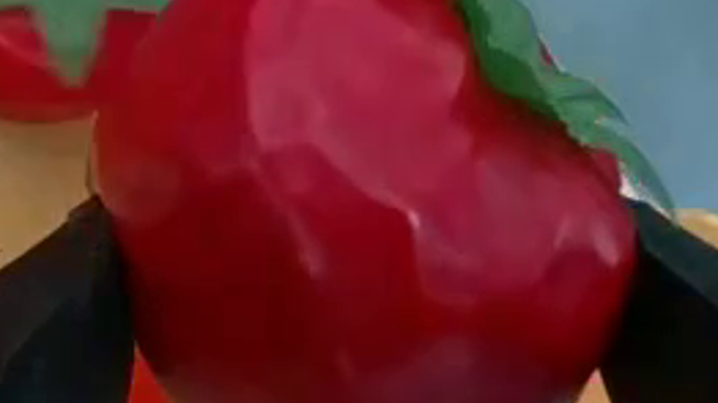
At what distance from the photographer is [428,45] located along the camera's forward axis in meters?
0.085

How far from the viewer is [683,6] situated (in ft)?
4.716

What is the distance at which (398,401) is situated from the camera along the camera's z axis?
0.085 m

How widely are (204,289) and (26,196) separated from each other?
128 mm

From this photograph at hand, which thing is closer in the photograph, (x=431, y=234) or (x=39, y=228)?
(x=431, y=234)

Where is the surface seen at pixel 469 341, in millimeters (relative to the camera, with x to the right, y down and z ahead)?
(10, 12, 83)

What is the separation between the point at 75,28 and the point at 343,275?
0.089 metres

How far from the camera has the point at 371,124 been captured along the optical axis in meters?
0.081

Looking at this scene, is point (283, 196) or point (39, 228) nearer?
point (283, 196)

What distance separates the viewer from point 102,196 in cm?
9.6

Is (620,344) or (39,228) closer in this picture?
(620,344)

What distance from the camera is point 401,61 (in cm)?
8.4

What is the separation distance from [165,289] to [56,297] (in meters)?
0.014

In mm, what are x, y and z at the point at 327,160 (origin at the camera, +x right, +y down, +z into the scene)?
(-3, -4, 79)

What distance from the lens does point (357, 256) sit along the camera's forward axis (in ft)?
0.261

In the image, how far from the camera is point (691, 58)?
1443mm

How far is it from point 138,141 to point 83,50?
0.068 m

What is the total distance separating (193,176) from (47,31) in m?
0.077

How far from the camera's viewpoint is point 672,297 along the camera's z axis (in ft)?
0.288

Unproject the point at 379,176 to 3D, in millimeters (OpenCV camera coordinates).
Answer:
(2, -2, 80)

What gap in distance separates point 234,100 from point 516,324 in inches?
1.29
